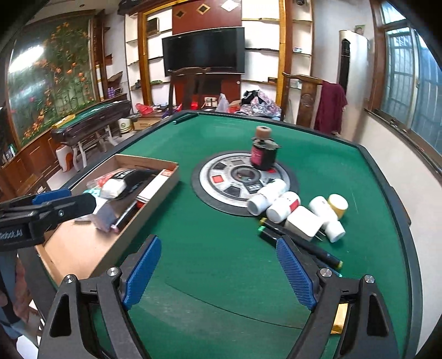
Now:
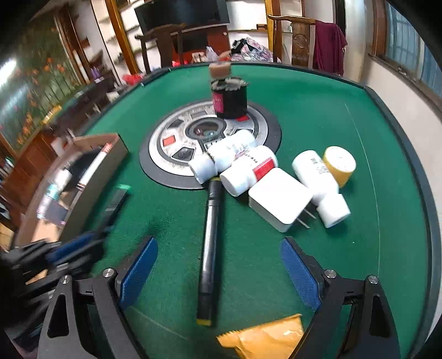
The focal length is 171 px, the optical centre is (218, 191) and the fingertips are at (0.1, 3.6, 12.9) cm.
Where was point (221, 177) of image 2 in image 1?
[269, 209]
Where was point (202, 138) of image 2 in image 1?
[244, 182]
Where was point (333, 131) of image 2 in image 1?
[332, 183]
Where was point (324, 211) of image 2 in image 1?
[329, 232]
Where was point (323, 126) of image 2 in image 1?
[326, 179]
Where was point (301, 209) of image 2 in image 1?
[317, 229]
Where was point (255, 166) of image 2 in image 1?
[290, 204]
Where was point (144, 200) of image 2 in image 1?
[205, 220]
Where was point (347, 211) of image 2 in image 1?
[344, 231]
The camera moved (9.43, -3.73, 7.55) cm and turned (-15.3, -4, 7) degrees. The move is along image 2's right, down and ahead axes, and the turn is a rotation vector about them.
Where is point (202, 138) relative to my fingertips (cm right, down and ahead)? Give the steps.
Same point in image 1: (244, 182)
Lens distortion: small
Without the rotation = (244, 182) rotated by (15.3, 4, -7) degrees = (254, 130)
Parallax in x = 254 - 202 = 52 px
Pixels from centre = 254 - 218 = 36 px
Depth = (focal length * move right - pixels from centre * move ahead) / parallax = (171 * 9.43 - 36 * 7.55) / 52 = (1612.53 - 271.8) / 52 = 1340.73 / 52 = 25.8 cm
Right of the camera ≈ -2.4 cm
Down from the camera ≈ -8.3 cm
From the fingertips = (right, down, depth) - fingertips = (-2.4, -8.3, 25.8) - (0.1, 3.6, 12.9) = (-2.5, -11.9, 12.9) cm
Would closing now pinch that exact spot? no
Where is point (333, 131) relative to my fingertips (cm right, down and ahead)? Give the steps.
Same point in image 1: (332, 183)
Lens distortion: too large to triangulate
Depth ≈ 22.7 cm
Right of the camera ≈ 19.5 cm
Down from the camera ≈ -10.2 cm
From the fingertips = (right, down, depth) - fingertips = (19.5, -10.2, 22.7) - (0.1, 3.6, 12.9) = (19.4, -13.8, 9.8) cm
Would closing now pinch that exact spot? no
